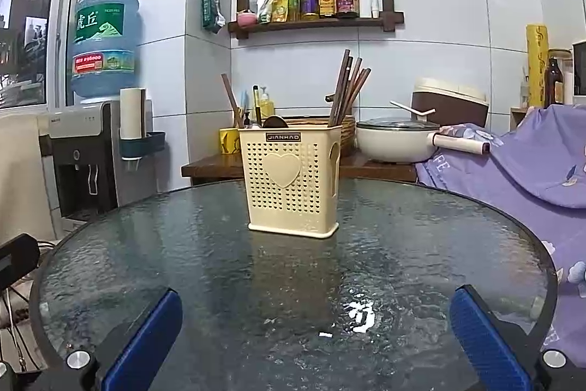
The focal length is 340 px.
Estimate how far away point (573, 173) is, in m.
0.701
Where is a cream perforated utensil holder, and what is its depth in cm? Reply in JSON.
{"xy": [289, 167], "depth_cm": 46.8}
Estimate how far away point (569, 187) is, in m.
0.668
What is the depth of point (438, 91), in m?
1.132
